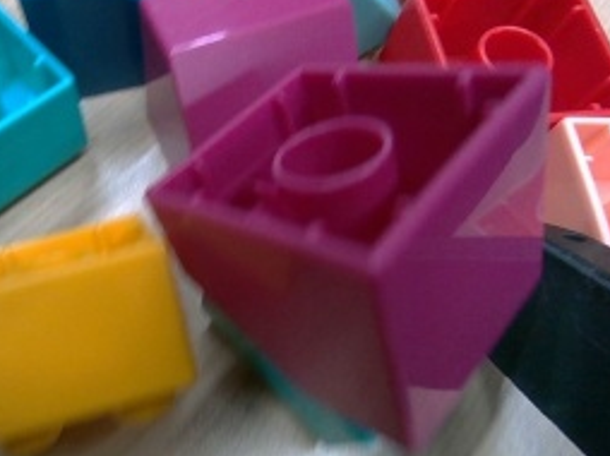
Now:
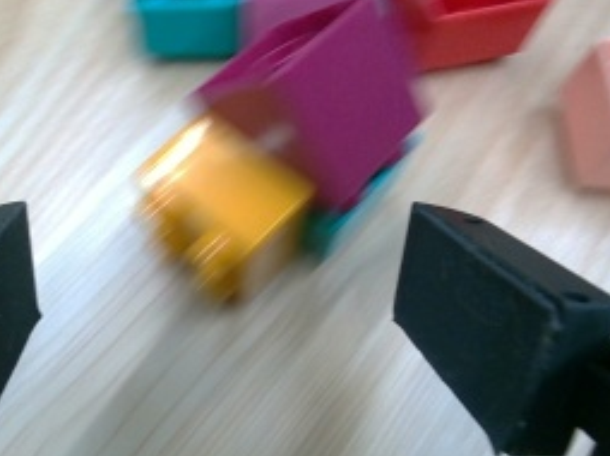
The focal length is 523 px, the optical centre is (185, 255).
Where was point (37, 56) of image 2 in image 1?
out of view
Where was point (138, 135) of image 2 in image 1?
hidden
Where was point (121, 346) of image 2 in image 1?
out of view
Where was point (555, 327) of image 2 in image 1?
on the gripper
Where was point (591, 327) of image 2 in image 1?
on the gripper
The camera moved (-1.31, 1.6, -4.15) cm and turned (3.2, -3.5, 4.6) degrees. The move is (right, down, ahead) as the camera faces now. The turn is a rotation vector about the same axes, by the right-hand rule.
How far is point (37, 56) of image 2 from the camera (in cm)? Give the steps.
Match in image 1: out of view, so can't triangulate
Estimated depth ≈ 17.3 cm
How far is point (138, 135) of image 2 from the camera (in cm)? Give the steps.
Match in image 1: hidden, so can't triangulate
Estimated depth ≈ 15.7 cm
